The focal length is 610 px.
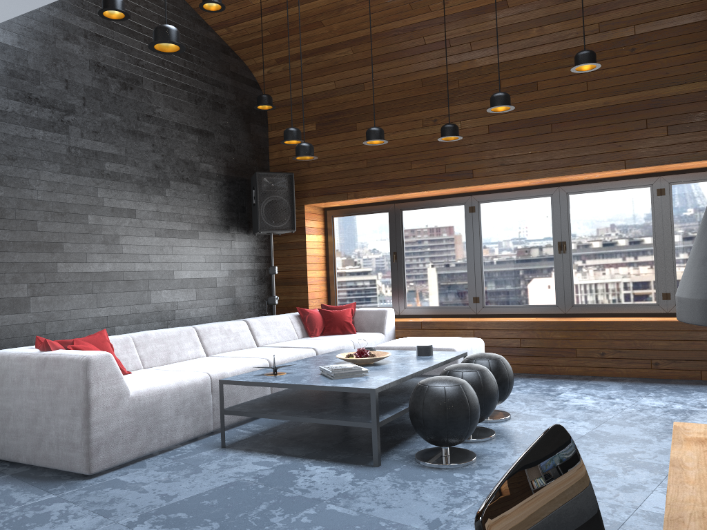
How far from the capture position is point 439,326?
665cm

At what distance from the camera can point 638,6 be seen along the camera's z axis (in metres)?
5.62

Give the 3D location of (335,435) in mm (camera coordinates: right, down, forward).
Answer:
(-118, 1146, 4091)

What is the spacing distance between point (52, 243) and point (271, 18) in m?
3.35

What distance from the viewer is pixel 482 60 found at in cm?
640

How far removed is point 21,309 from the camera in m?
4.78

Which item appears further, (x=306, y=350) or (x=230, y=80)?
(x=230, y=80)

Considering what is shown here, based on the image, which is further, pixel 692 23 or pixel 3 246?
pixel 692 23

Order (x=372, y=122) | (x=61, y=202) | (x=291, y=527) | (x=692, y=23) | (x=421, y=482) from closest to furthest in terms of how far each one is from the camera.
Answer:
(x=291, y=527), (x=421, y=482), (x=61, y=202), (x=692, y=23), (x=372, y=122)

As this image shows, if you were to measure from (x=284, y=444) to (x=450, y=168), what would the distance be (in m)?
3.76

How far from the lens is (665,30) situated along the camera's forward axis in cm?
559

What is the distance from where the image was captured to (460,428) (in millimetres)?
3302

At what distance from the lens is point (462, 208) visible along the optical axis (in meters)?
7.01

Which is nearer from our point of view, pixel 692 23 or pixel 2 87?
pixel 2 87

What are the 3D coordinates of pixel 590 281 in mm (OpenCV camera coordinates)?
(2460, 181, 6350)

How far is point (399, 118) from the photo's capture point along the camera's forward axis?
6876mm

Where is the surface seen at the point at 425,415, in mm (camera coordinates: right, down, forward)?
(392, 822, 3324)

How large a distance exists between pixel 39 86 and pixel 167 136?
1407 millimetres

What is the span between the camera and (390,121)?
6931 mm

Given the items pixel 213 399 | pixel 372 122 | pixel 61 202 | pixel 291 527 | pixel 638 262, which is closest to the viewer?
pixel 291 527

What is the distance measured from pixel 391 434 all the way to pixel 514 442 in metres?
0.79

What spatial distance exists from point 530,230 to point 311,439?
12.3 feet

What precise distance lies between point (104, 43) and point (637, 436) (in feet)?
17.7
